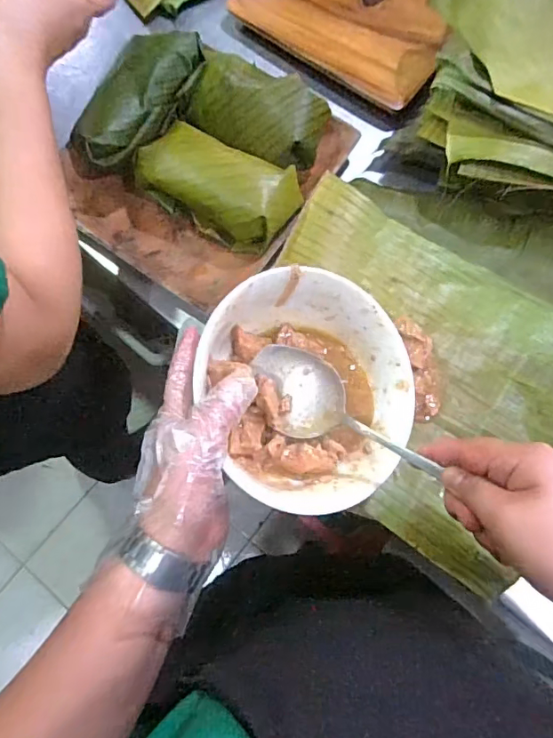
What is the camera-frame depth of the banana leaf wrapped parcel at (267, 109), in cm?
51.6
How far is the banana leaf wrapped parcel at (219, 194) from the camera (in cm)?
49.2
